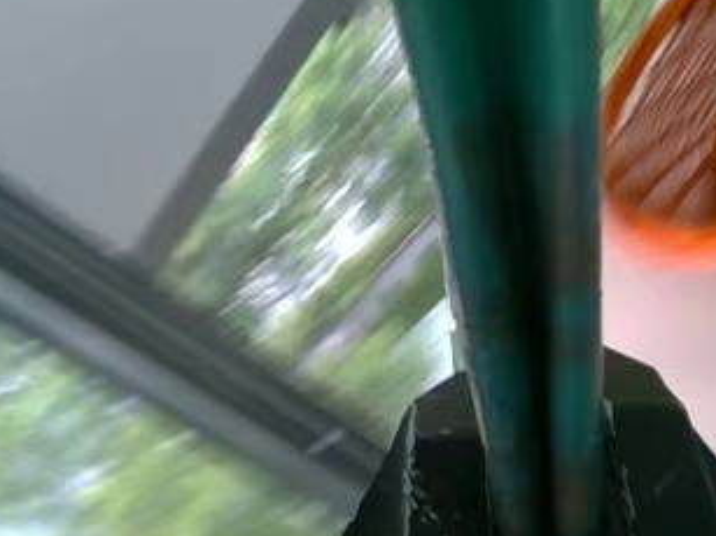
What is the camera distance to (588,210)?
0.06 m

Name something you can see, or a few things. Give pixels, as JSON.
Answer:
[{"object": "book", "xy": [497, 82]}]

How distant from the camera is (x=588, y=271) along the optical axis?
59 mm

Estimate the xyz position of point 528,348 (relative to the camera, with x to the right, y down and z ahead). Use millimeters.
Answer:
(11, 5, 60)

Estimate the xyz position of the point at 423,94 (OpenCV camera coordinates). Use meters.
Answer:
(0.004, -0.011, 0.057)

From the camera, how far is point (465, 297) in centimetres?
6.0

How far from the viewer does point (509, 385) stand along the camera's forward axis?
0.202ft

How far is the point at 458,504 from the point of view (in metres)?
0.06

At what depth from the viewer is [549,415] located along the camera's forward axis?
0.06 m

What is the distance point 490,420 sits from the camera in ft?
0.21

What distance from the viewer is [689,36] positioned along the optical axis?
1.905 ft
